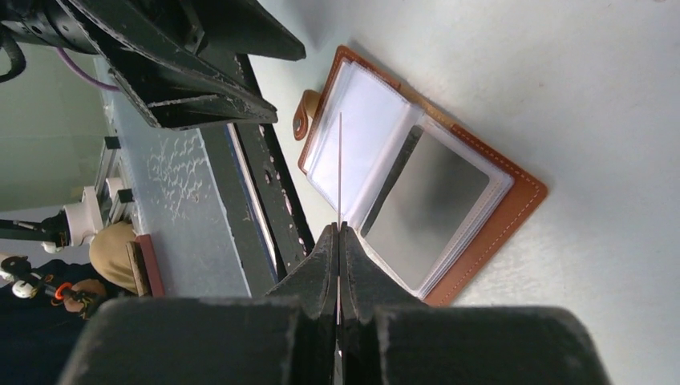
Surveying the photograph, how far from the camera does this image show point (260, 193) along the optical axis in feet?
1.125

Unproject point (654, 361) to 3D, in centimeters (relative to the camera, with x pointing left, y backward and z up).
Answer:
(-12.8, -14.1, -6.9)

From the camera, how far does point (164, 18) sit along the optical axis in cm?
22.2

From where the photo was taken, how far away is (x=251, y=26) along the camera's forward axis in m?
0.236

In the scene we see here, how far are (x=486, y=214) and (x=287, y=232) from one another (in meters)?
0.192

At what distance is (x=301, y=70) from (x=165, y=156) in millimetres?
348

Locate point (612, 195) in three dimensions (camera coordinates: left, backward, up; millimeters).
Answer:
(-113, -143, -1)

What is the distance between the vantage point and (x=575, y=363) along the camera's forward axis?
29 mm

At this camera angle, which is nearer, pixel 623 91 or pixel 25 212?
pixel 623 91

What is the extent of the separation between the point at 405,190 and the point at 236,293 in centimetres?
28.6

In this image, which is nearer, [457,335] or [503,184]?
[457,335]

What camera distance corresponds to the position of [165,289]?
2.036 feet

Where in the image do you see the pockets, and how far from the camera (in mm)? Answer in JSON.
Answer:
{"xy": [433, 200], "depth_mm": 192}

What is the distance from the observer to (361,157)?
0.753ft

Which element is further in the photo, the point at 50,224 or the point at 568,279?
the point at 50,224

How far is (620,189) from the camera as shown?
141mm

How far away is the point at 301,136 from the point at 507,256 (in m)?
0.160

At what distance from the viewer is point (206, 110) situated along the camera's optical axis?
0.233 m
